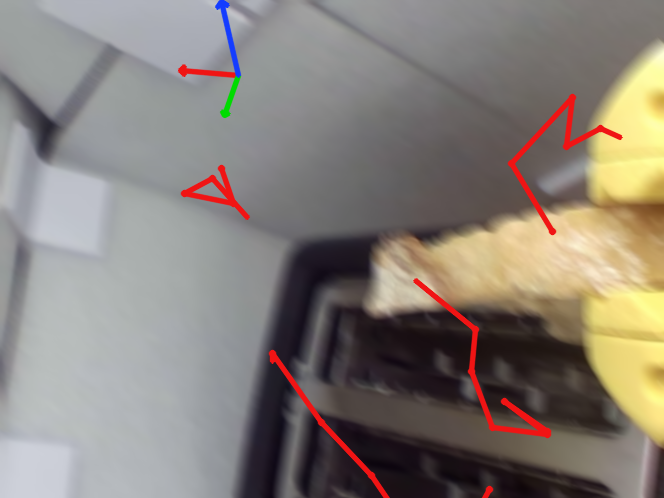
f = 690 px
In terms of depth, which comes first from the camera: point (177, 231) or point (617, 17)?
point (617, 17)
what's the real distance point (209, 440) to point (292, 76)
approx. 32.3 cm
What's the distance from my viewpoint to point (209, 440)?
approx. 60.3 cm
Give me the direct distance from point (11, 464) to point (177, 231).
approx. 27.2 cm
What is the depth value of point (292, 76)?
approx. 54.7 cm
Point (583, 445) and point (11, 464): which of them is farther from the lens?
point (11, 464)
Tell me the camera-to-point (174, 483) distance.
approx. 56.5 cm
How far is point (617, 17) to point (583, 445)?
approx. 30.4 cm
